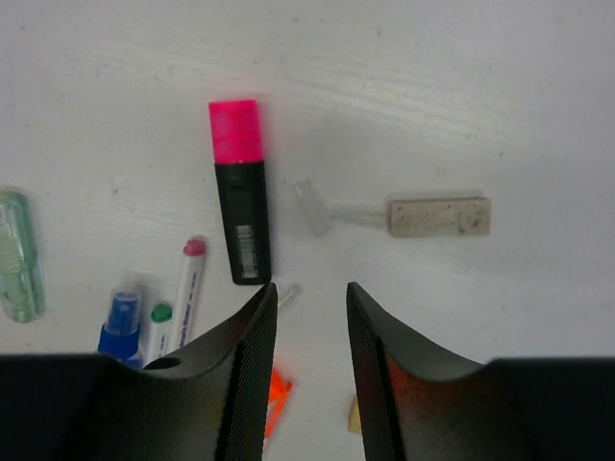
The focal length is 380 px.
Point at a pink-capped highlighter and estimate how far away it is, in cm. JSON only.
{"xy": [238, 192], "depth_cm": 20.4}
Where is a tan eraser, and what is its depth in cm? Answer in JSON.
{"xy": [439, 216], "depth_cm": 20.6}
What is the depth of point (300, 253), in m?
0.228
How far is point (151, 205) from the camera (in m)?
0.225
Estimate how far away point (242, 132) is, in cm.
19.6
